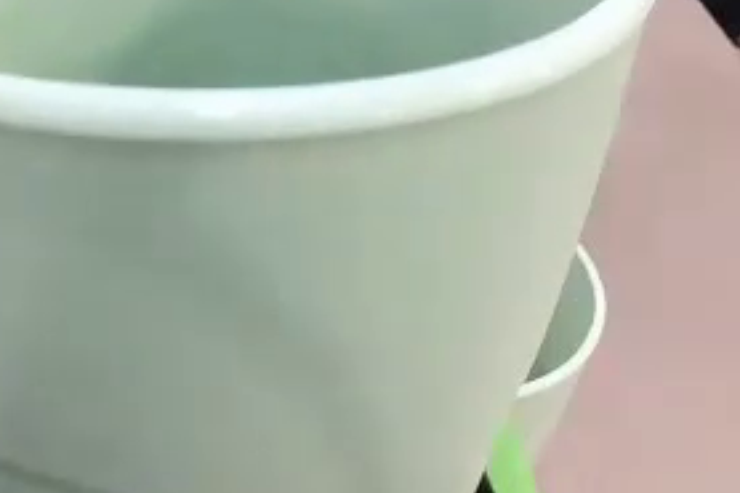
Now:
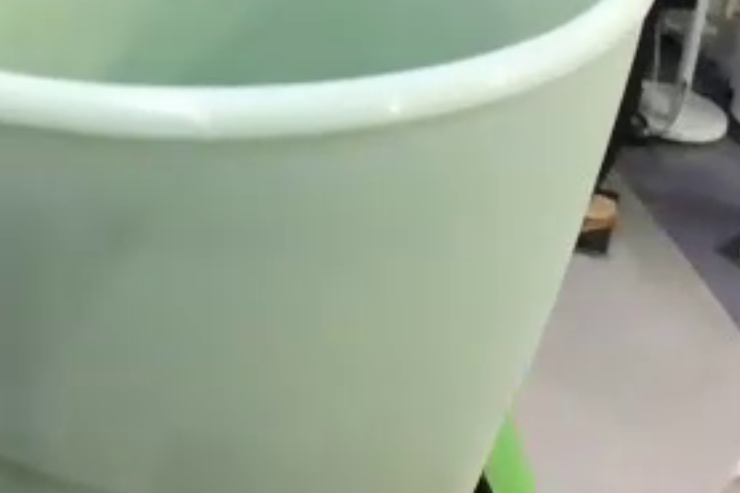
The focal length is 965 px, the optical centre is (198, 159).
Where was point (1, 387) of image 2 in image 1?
on the gripper
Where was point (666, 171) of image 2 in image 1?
out of view
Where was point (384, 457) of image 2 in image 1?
on the gripper
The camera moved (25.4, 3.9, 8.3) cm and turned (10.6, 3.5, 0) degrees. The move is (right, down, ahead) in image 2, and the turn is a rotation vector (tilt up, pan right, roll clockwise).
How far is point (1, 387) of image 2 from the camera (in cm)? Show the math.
Match in image 1: it moves with the camera, so can't triangulate
Estimated depth ≈ 7.5 cm
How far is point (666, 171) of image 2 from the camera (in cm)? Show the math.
Match in image 1: out of view, so can't triangulate
Estimated depth ≈ 240.8 cm
